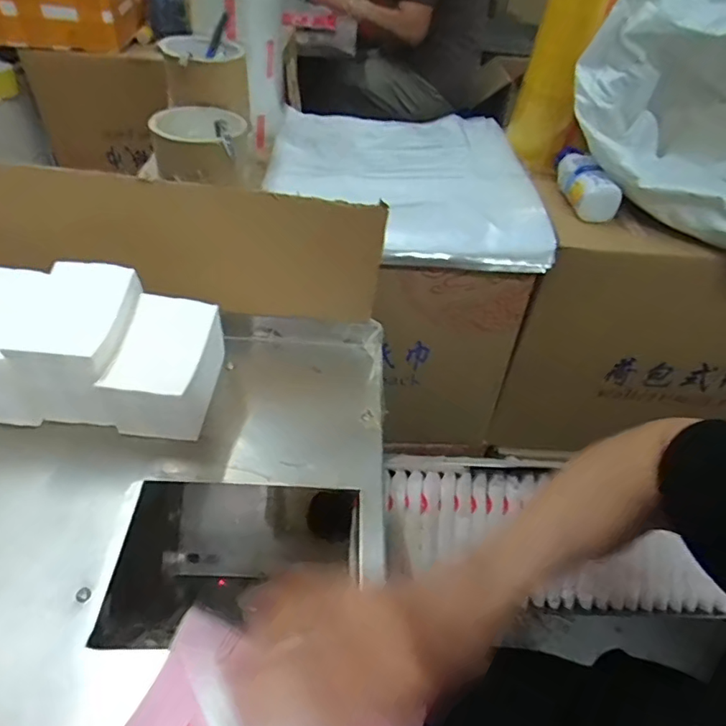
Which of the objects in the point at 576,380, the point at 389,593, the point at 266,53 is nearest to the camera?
the point at 389,593

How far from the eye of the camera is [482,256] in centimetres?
59.3

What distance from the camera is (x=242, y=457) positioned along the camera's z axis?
0.43 meters

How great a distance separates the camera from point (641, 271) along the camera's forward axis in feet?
2.00

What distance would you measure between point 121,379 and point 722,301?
26.13 inches

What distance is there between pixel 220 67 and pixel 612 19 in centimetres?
41.4

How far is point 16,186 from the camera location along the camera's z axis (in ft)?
1.44

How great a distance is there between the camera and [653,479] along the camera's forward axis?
36.7 cm

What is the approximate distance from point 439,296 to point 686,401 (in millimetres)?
405

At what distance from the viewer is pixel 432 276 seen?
0.62m

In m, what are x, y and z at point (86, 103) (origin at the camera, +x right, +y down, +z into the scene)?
(-0.559, -0.524, 1.069)

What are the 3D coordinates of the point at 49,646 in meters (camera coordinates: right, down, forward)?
(-0.267, 0.242, 0.448)

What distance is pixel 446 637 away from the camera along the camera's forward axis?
281 millimetres

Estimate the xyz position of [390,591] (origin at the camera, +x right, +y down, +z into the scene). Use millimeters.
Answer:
(15, 128, 295)

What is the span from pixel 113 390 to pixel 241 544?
0.24 metres

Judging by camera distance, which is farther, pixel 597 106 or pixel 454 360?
pixel 454 360

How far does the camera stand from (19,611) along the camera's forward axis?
1.412 ft

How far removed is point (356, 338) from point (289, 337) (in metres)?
0.07

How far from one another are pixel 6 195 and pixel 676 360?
2.543 ft

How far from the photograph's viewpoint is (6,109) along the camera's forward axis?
104.1cm

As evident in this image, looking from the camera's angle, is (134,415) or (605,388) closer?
(134,415)

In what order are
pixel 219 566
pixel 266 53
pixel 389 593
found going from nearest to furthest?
pixel 389 593, pixel 219 566, pixel 266 53
